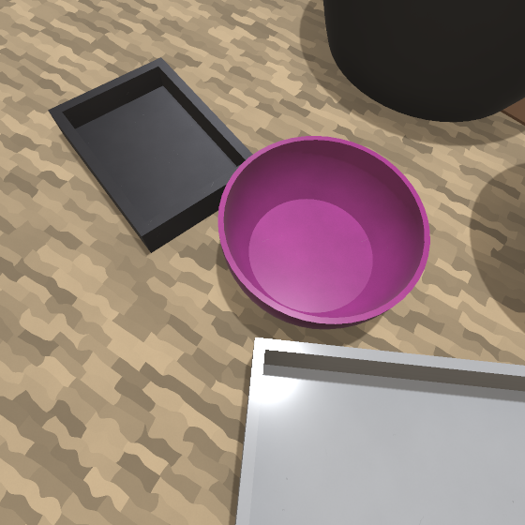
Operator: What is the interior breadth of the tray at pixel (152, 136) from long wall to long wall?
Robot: approx. 88 mm
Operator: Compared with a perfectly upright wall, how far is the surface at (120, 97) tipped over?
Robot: approx. 0°
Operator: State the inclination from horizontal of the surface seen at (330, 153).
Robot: approx. 85°
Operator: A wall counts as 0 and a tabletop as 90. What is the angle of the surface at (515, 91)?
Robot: approx. 13°
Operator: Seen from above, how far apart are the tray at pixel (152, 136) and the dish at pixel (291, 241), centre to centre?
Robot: approx. 150 mm
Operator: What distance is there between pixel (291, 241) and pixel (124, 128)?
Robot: approx. 172 mm
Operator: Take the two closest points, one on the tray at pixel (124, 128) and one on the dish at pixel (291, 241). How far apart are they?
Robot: approx. 11 mm
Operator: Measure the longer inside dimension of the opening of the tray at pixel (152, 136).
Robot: approx. 123 mm
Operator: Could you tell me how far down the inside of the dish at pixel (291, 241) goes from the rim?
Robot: approx. 49 mm
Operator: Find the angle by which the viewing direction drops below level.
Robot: approx. 67°
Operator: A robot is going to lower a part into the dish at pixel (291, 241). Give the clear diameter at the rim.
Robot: approx. 125 mm
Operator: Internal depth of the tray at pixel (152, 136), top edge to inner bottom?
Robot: approx. 20 mm
